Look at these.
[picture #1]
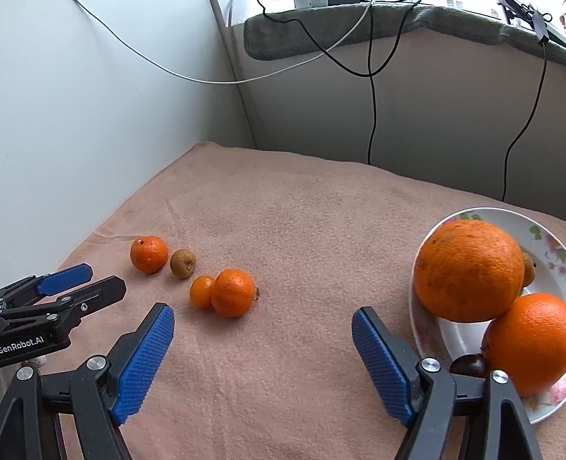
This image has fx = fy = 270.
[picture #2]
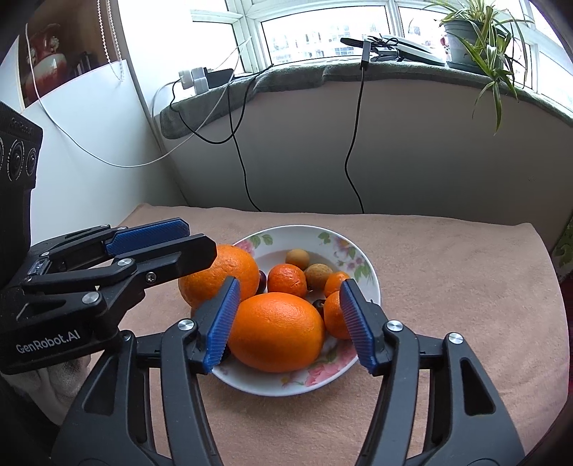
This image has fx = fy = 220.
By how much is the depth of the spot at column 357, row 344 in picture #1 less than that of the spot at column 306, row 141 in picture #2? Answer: 26.9 cm
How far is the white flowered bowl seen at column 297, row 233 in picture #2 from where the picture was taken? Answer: Approx. 24.6 cm
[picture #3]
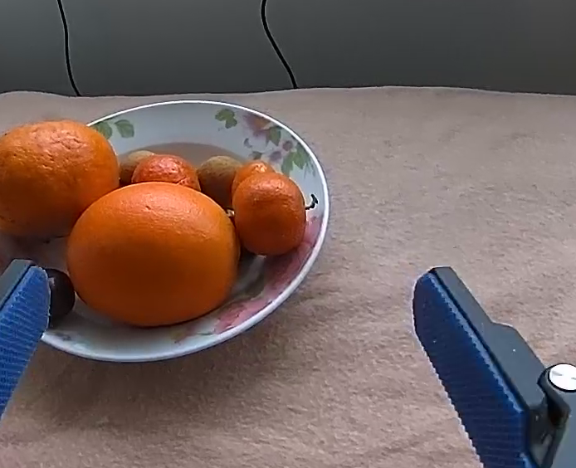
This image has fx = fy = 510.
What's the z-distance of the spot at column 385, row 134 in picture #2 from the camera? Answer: Approx. 32.3 cm
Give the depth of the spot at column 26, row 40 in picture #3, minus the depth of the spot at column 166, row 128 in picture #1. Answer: 10.6 cm
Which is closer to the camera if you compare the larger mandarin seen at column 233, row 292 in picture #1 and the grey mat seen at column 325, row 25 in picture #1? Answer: The larger mandarin
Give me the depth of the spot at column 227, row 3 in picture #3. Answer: Approx. 44.8 cm
